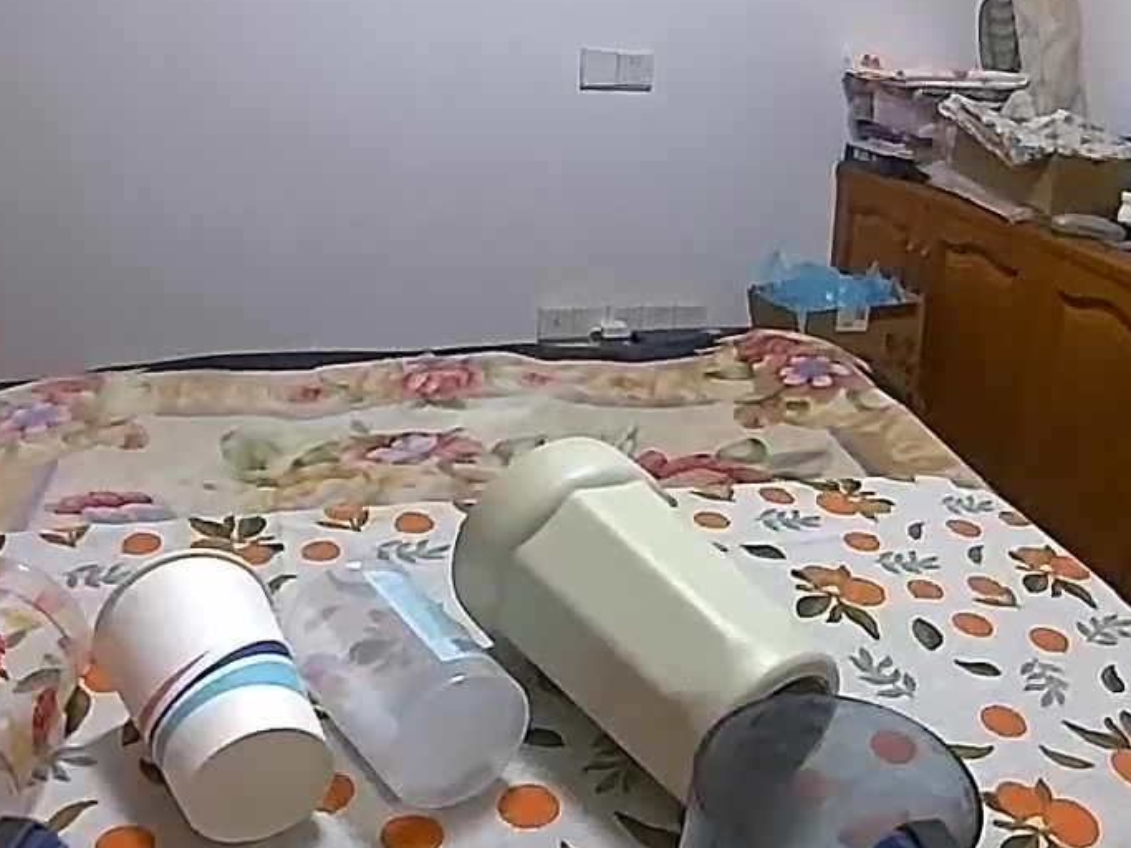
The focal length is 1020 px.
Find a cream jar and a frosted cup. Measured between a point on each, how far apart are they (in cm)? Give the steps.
Cream jar: at (631, 623), depth ≈ 33.1 cm
Frosted cup: at (406, 681), depth ≈ 32.6 cm
Difference across the image ≈ 7.6 cm
Depth difference = 33.1 - 32.6 = 0.5 cm
Total distance = √(difference across the image² + depth difference²) = √(7.6² + 0.5²) = 7.6 cm
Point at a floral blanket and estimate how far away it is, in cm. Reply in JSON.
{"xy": [414, 416], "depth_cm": 138.1}
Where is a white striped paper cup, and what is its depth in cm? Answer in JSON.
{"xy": [216, 706], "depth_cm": 30.4}
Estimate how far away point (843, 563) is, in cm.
49.6
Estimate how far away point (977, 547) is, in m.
0.51
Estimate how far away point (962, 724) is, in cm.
38.0
